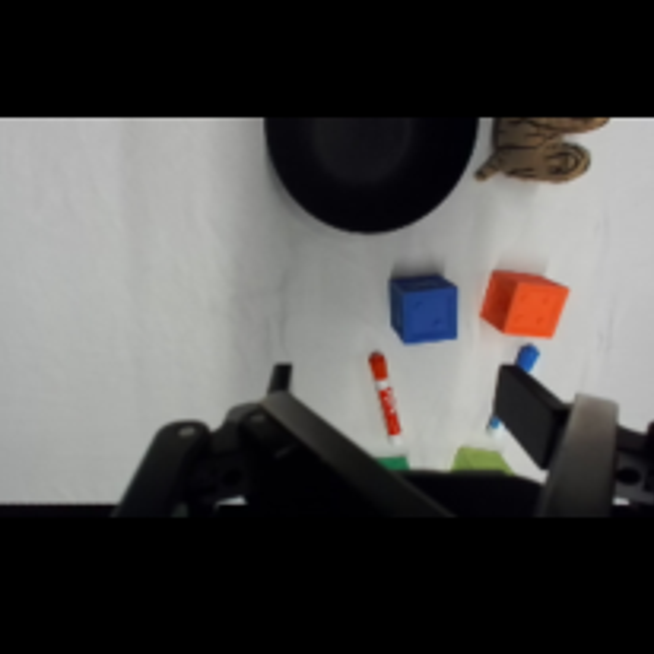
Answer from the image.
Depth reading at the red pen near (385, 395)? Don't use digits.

four hundred fifty-seven millimetres

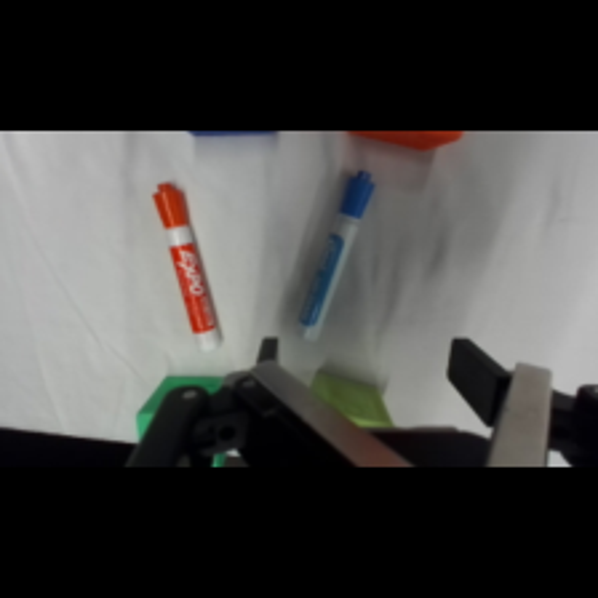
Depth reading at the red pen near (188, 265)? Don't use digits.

two hundred twenty-three millimetres

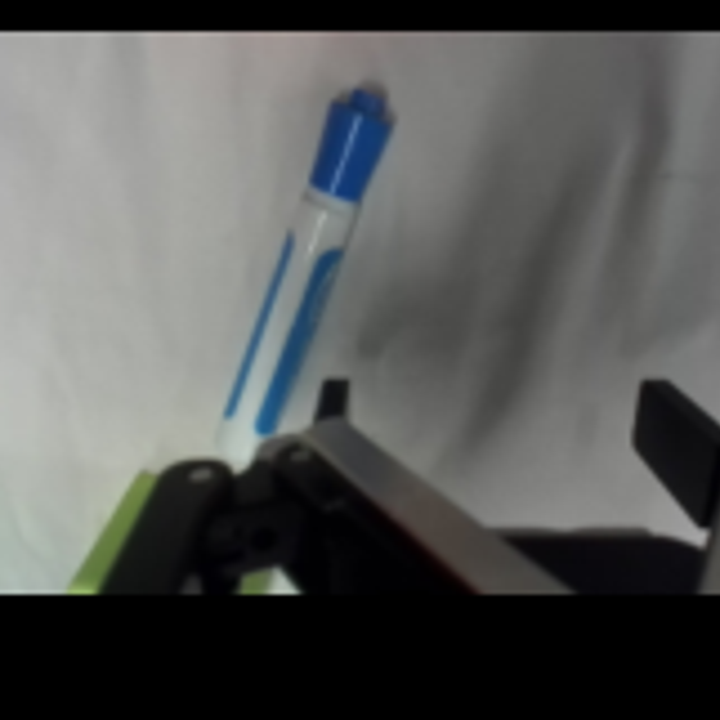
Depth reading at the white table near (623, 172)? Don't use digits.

one hundred fifty-nine millimetres

